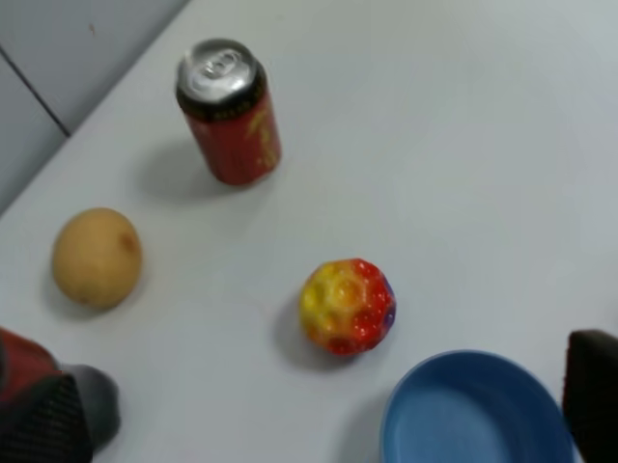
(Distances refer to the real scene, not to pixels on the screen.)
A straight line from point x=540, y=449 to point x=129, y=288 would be two hundred ninety-seven millimetres long.
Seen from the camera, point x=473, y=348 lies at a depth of four hundred ten millimetres.
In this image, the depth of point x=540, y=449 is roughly three hundred fifty-three millimetres.
